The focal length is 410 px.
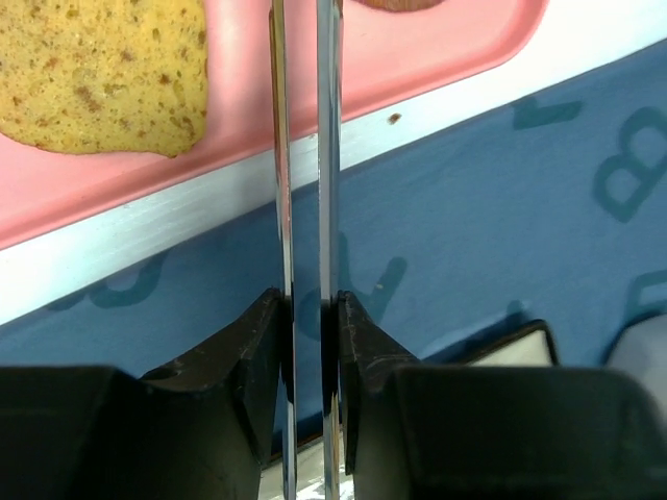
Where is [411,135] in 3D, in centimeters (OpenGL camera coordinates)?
(3.9, 5.4, -18.6)

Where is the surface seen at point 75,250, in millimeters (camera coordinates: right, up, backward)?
(-102, 1, -166)

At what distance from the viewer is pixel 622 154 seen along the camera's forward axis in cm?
21.6

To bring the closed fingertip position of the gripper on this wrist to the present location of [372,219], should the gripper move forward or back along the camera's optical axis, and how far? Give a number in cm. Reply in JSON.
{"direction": "forward", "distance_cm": 4.2}

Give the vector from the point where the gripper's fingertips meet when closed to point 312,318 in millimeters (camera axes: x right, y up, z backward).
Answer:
(-1, -15, -51)

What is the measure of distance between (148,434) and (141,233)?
0.14 metres

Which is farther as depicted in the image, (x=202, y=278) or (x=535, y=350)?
(x=535, y=350)

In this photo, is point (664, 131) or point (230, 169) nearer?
point (230, 169)

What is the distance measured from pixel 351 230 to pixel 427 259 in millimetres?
45

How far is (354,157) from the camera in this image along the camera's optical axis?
181mm

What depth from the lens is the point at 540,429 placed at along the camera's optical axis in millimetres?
31

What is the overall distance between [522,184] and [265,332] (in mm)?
162

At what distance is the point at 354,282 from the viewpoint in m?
0.20

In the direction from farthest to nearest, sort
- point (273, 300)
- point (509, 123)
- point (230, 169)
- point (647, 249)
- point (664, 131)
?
point (647, 249), point (664, 131), point (509, 123), point (230, 169), point (273, 300)

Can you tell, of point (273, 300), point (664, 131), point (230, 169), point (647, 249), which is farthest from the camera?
point (647, 249)

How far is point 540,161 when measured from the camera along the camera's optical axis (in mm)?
204

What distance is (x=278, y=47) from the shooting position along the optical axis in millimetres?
152

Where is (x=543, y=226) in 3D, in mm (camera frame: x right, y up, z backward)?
(117, 15, -219)

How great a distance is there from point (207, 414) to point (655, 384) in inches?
10.86

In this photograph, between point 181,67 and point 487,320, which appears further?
point 487,320

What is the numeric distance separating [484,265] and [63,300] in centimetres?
20.0

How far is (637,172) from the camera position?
223 millimetres

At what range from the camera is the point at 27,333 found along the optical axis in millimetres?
168

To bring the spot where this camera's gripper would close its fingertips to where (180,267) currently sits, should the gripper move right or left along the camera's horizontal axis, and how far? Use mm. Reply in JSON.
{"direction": "left", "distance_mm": 57}

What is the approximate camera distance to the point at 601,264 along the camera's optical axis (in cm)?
23.9

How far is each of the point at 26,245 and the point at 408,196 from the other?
0.532 ft

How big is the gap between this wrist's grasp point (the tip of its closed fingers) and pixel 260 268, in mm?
44
